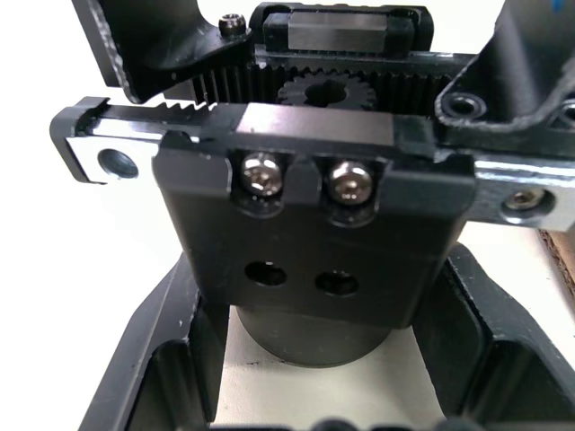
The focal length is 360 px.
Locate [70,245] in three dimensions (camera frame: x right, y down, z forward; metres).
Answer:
(-0.072, 0.011, 0.117)

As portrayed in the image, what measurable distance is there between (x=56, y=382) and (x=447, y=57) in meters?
0.115

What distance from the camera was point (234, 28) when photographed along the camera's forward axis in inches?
2.51

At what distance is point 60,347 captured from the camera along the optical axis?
0.094m

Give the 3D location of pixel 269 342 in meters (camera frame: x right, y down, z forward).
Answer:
(-0.004, 0.031, 0.084)

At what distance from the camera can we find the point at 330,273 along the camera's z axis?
2.14 inches

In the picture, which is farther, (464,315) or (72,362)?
(72,362)

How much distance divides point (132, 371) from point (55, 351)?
5.6 cm

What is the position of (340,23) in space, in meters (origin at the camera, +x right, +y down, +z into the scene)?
(0.010, -0.036, 0.066)

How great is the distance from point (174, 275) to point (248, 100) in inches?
1.47

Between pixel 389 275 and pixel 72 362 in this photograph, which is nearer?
pixel 389 275

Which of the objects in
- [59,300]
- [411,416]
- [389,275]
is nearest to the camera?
[389,275]

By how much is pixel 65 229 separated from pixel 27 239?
0.041ft

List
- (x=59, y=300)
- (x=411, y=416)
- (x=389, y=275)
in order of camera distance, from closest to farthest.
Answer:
1. (x=389, y=275)
2. (x=411, y=416)
3. (x=59, y=300)

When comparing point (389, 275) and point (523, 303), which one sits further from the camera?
point (523, 303)

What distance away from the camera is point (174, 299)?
6.5 cm

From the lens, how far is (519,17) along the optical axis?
0.172ft

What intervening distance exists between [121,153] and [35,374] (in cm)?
6.9

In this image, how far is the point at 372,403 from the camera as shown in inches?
3.26

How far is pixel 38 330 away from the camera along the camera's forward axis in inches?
3.82

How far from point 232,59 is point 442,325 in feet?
0.208

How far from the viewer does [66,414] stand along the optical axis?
82 mm

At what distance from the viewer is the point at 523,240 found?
0.370 feet
